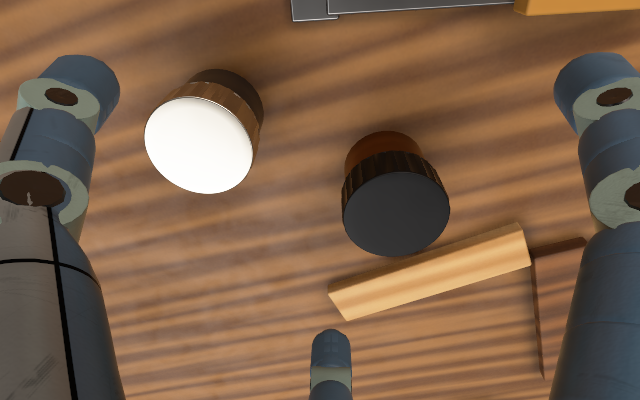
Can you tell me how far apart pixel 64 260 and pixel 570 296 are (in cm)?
41.3

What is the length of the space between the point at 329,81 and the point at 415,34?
0.06 meters

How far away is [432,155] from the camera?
11.62 inches

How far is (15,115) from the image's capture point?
0.269 ft

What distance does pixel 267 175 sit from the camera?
1.009 feet

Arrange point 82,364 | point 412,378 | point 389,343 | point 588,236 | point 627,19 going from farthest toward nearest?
point 412,378 > point 389,343 > point 588,236 > point 627,19 > point 82,364

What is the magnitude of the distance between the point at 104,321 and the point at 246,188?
0.26 meters

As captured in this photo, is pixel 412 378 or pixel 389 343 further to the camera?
pixel 412 378

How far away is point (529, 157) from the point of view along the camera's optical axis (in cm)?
29.5

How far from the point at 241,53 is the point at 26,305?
231 mm

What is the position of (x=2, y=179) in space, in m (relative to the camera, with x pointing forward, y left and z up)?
(0.066, 0.054, 0.004)

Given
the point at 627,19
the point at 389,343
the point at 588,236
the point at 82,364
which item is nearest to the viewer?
the point at 82,364

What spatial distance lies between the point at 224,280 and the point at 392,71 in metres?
0.25

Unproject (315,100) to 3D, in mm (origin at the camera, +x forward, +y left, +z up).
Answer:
(272, 3, 70)

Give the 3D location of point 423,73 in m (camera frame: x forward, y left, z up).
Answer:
(0.261, -0.070, 0.086)

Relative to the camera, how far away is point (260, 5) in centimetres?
23.9

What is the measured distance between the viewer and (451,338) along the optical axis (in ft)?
1.38

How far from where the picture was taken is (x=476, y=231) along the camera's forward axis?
0.34m

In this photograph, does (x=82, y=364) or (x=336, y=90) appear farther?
(x=336, y=90)

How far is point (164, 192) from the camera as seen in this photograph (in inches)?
12.53

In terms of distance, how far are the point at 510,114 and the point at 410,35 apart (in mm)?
94

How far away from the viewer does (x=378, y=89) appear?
0.27 metres
